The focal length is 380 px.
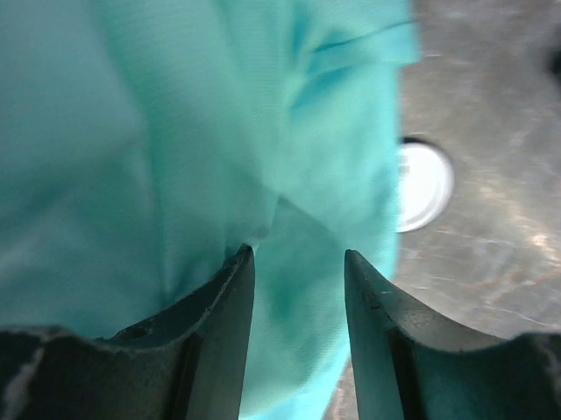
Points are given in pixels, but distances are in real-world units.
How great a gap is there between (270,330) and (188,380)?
0.323ft

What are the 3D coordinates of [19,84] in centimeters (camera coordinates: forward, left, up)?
(11.6, 7.7, 3.7)

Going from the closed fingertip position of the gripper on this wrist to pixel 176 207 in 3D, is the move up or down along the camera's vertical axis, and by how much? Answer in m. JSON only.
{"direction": "up", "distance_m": 0.020}

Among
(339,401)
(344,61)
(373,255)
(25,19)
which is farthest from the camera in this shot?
(339,401)

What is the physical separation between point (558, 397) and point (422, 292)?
170 millimetres

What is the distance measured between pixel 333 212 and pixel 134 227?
7.6cm

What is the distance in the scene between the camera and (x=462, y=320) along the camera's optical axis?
20.1 centimetres

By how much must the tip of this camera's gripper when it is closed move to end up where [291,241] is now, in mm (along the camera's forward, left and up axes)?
(9, 3, 6)

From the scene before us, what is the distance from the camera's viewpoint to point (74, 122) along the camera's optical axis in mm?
123

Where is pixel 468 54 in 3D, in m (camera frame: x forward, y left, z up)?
(0.141, -0.073, 0.060)

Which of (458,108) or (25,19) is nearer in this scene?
(25,19)

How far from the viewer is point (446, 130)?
6.04 inches

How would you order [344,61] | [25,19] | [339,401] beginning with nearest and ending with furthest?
1. [25,19]
2. [344,61]
3. [339,401]

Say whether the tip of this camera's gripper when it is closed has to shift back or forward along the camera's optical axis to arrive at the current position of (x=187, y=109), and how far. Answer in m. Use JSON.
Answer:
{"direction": "back", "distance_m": 0.021}

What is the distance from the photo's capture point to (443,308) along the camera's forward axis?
19.5 centimetres

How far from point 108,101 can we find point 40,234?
0.057 metres

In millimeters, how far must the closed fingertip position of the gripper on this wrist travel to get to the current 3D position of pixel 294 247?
11

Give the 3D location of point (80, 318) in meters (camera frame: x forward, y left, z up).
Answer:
(0.156, 0.080, -0.044)

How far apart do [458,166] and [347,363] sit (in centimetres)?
11.8

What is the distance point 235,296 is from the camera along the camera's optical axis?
0.339 ft

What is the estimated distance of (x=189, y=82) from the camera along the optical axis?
0.125 m

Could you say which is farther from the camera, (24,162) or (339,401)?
(339,401)

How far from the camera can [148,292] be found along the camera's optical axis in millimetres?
152

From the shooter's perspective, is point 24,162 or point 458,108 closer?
point 24,162

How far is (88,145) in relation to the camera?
4.96 inches

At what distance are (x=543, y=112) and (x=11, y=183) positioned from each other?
20.5 cm

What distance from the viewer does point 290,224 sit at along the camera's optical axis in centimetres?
15.6
